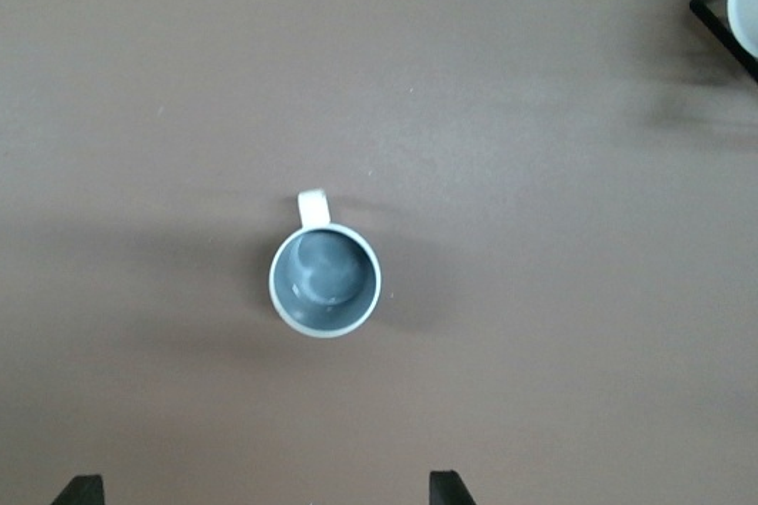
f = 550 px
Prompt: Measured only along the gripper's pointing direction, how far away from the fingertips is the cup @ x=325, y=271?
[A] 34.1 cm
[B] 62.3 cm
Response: A

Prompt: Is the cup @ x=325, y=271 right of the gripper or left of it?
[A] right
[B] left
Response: A

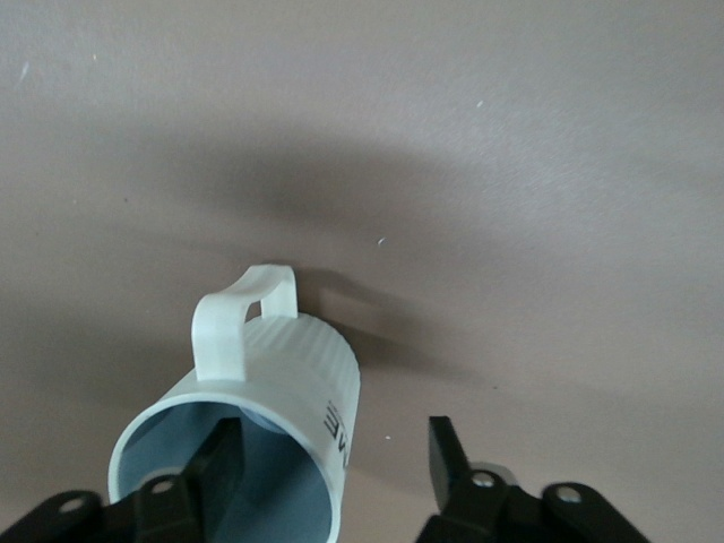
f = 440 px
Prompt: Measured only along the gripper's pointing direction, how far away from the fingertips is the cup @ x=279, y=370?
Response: 0.6 cm

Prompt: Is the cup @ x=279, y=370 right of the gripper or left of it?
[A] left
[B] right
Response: A

